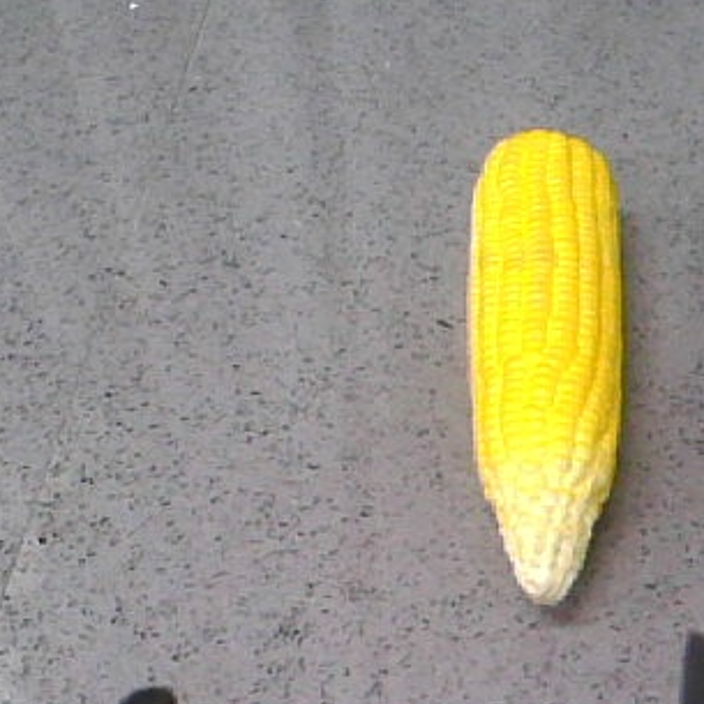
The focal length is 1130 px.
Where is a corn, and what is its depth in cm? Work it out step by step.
Pixel: (545, 310)
Opposite edges: (472, 367), (619, 367)
Apparent size = 619 - 472 = 147 px
Actual size ≈ 4.4 cm
Depth = focal length × actual size / apparent size = 1130 × 4.4 / 147 = 33.8 cm
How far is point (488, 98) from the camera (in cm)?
49.2
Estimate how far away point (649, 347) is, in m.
0.390
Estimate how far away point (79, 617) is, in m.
0.324
